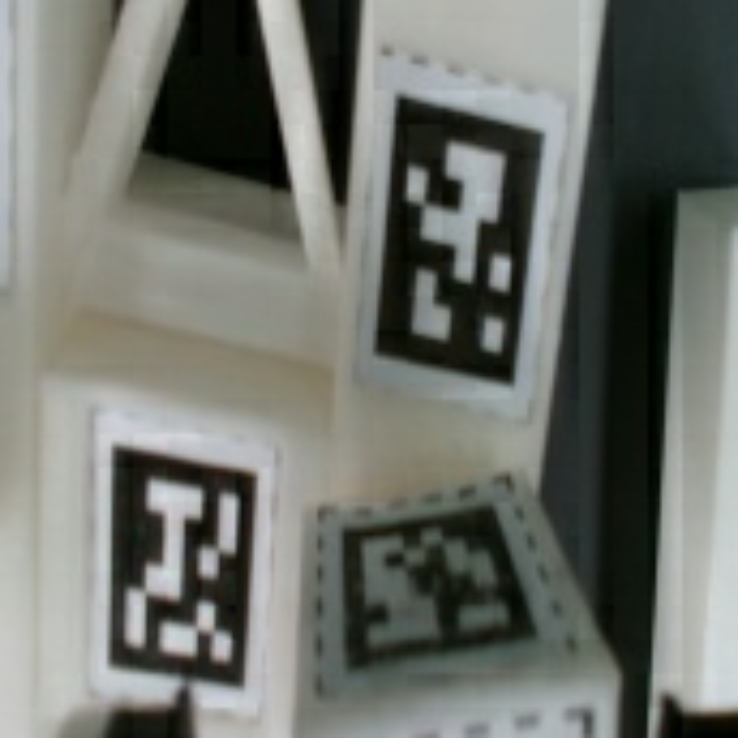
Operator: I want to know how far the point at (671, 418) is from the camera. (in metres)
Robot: 0.203 metres
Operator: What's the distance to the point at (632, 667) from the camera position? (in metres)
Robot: 0.221 metres
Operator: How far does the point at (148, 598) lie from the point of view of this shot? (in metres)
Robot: 0.106 metres
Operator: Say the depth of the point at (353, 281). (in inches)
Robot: 3.8 inches
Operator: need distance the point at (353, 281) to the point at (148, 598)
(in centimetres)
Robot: 4.3 centimetres
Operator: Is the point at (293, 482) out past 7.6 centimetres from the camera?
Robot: yes
